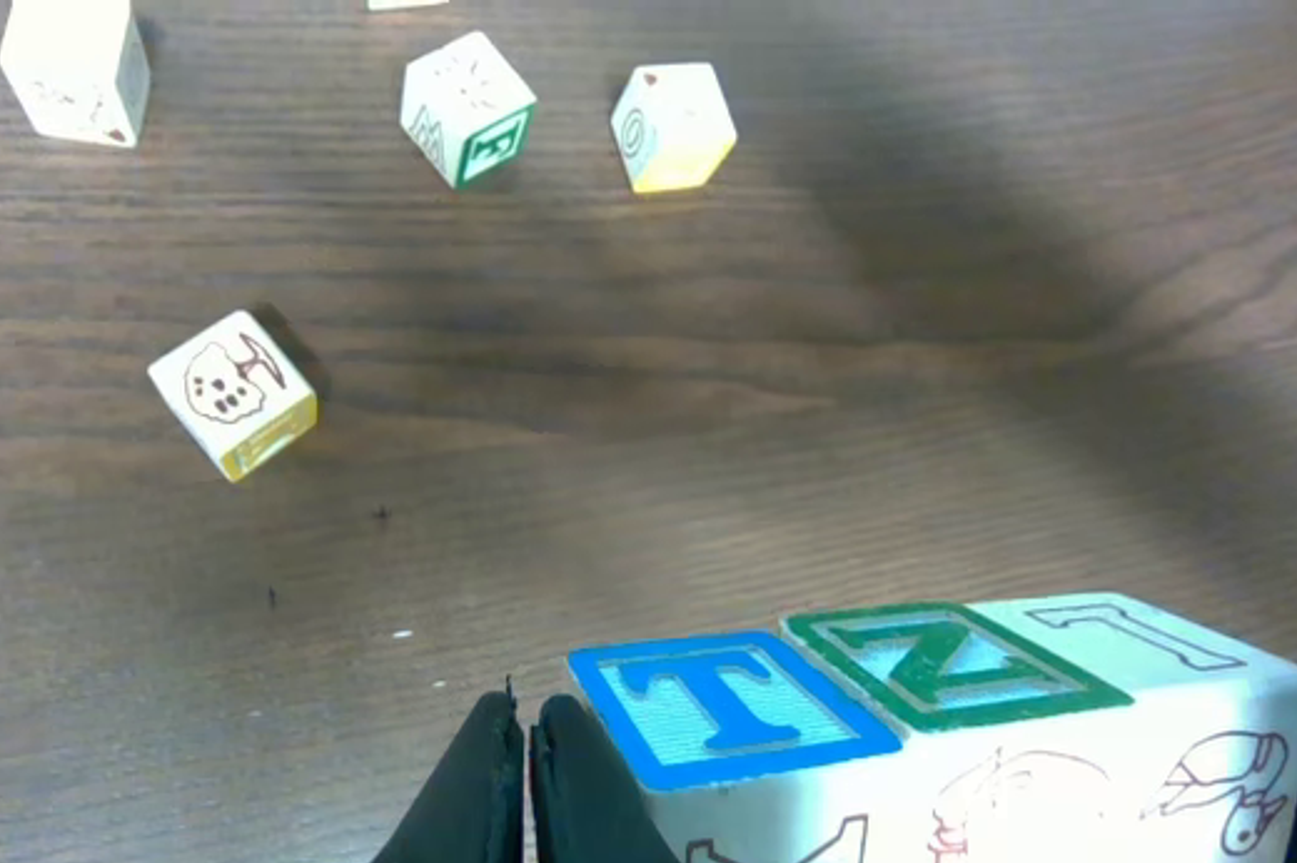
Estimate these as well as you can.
[request] I'd like to know the width of the yellowish-white printed cube located at (674,133).
[reply] approximately 37 mm
[request] How broad is the whitish block located at (238,395)?
[reply] approximately 31 mm
[request] Compute the depth of the yellowish-white printed cube located at (674,133) in camera coordinates.
[reply] approximately 265 mm
